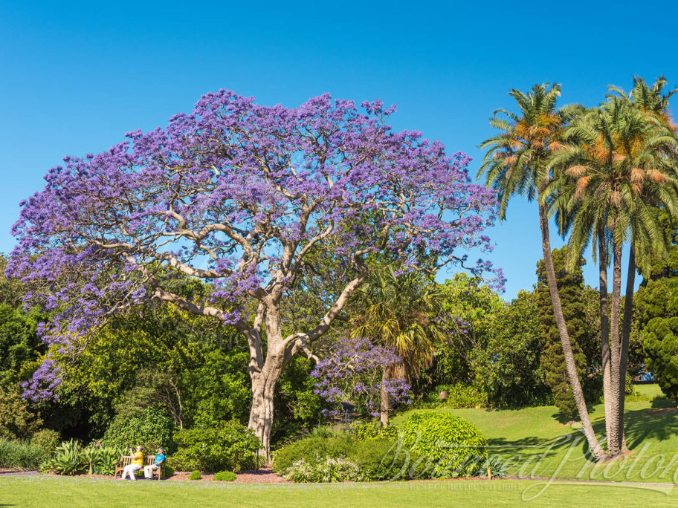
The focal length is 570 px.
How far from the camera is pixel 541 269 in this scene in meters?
36.2

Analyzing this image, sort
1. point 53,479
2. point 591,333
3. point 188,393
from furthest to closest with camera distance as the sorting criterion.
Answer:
point 591,333 > point 188,393 > point 53,479

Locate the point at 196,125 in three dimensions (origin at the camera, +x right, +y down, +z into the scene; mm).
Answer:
(-5806, -5256, 23089)

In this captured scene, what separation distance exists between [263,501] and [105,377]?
51.6 ft

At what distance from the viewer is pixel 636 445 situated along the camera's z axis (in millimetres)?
25131

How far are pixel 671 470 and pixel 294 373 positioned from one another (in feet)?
51.3

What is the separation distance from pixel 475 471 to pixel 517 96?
17450 millimetres

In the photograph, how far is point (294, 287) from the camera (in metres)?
25.7

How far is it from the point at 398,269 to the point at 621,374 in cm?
1151

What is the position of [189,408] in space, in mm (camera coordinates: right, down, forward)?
(-6959, 7161, 26295)

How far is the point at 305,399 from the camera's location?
2673 centimetres

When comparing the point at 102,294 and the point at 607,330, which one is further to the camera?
the point at 607,330

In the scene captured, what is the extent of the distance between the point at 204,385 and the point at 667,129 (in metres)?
23.9

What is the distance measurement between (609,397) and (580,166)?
10.1 meters

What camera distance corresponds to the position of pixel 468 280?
2428 centimetres

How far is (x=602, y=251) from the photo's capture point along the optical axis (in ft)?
86.6

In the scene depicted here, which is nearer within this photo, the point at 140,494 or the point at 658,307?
the point at 140,494

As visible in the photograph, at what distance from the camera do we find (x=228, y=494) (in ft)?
45.9

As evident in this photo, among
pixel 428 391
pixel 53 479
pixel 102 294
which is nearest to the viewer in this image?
pixel 53 479

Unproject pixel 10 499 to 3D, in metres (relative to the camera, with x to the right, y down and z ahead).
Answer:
(-6.93, 5.19, 11.86)

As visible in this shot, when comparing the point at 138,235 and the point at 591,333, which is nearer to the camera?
the point at 138,235

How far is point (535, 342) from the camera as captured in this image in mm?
35456

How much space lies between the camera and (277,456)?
738 inches
